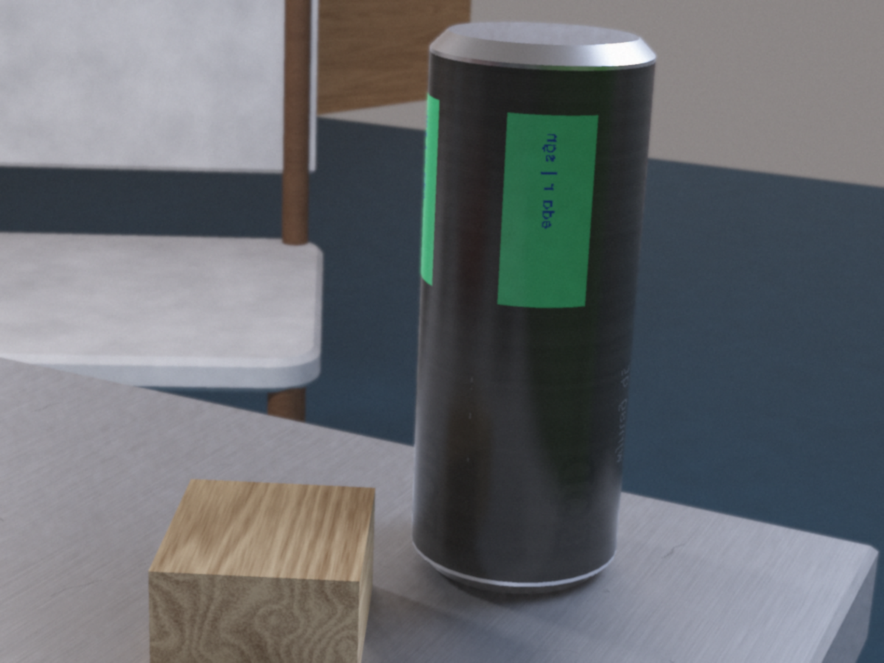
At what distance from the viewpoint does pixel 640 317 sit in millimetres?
3082

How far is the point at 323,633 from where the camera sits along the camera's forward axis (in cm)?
33.3

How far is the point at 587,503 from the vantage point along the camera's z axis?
1.241 feet

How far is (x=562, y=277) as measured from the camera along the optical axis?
35.6cm

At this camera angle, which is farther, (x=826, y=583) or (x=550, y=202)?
(x=826, y=583)

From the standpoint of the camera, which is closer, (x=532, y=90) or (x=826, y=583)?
(x=532, y=90)

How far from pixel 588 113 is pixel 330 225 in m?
3.39

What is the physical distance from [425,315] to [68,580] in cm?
10.9

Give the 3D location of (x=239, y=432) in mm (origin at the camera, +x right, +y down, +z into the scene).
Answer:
(-62, 31, 481)

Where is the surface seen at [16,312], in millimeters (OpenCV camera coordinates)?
(-380, -17, 1394)

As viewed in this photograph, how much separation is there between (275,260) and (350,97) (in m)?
3.76

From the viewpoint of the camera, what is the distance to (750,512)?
2184 mm

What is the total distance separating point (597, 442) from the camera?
14.74 inches

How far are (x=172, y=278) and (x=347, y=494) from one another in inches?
46.30

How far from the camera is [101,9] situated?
1.59 m

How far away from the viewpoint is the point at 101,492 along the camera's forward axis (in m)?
0.43

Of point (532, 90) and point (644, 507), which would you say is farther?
point (644, 507)

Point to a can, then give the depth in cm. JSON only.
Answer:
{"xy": [528, 299], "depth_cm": 35.7}
